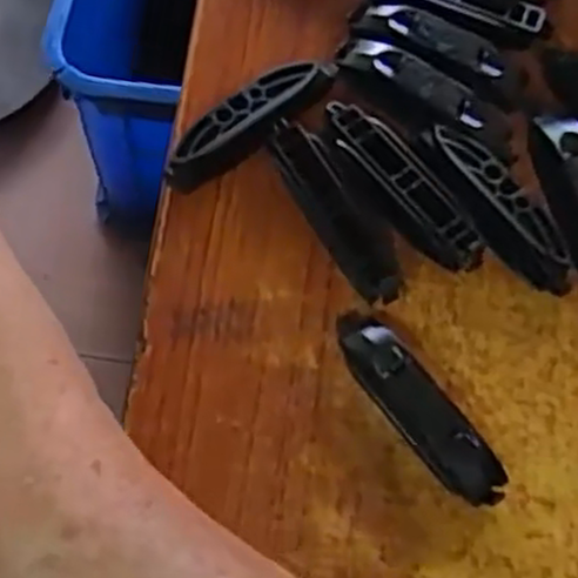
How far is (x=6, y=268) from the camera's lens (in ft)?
0.812

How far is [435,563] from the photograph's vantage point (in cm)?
31.2

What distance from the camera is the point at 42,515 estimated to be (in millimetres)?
204

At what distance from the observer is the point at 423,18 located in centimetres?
36.4

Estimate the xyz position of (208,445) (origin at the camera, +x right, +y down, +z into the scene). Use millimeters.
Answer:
(-30, 58, 323)

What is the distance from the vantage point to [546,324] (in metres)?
0.346

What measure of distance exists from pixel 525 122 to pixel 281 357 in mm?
140

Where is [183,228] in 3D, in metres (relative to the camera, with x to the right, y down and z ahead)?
(-0.042, -0.024, 0.345)

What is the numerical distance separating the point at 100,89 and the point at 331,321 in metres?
0.428

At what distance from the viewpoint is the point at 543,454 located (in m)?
0.328

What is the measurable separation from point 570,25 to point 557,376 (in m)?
0.159

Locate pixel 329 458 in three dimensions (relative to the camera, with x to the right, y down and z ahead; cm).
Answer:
(1.4, 6.2, 32.2)

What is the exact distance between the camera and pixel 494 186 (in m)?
0.345

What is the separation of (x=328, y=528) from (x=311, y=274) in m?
0.096

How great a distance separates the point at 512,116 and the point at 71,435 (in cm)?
23.7

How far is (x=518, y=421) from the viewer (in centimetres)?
33.1

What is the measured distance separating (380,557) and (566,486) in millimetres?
73

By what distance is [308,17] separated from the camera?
1.253 feet
